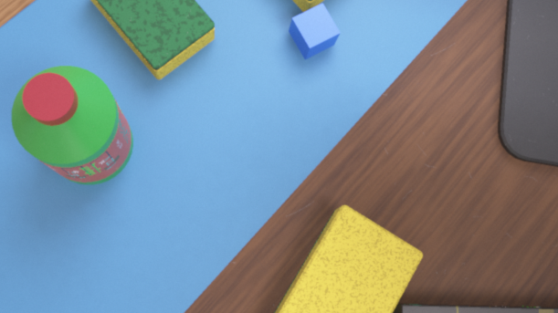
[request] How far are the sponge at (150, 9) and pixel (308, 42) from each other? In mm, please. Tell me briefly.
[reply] Measured point to point, the sponge at (150, 9) and pixel (308, 42) are 129 mm apart.
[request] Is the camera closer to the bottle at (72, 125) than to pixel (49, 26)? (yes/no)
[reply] yes
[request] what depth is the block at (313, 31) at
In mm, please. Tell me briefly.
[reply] The range from the camera to the block at (313, 31) is 542 mm.
